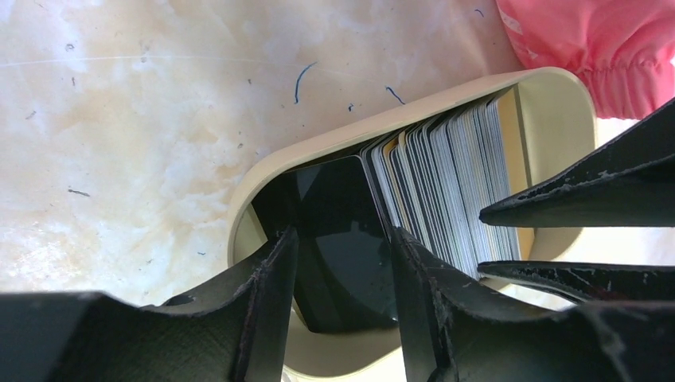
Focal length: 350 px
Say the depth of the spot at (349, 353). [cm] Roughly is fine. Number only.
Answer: 16
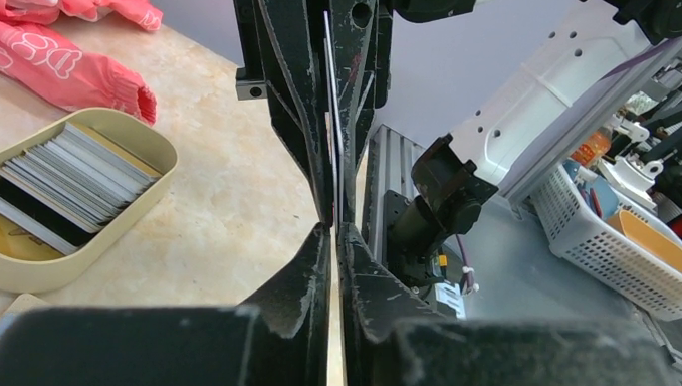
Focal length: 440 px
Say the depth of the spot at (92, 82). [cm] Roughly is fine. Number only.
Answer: 41
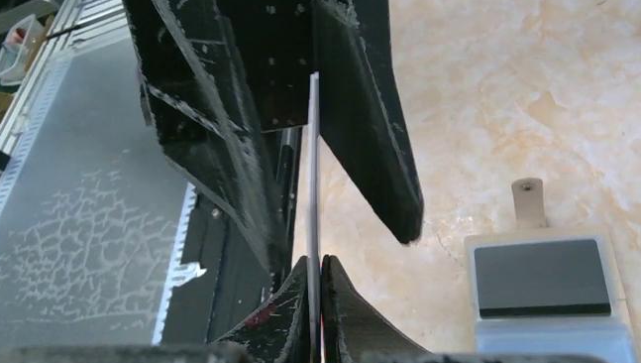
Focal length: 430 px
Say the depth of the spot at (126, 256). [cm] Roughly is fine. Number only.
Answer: 49
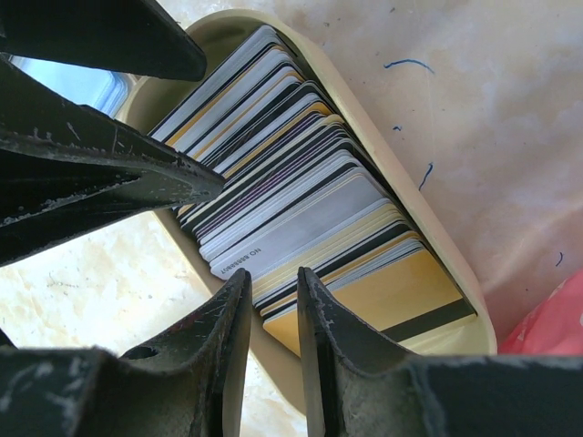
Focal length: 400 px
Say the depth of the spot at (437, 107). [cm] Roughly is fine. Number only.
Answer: 17
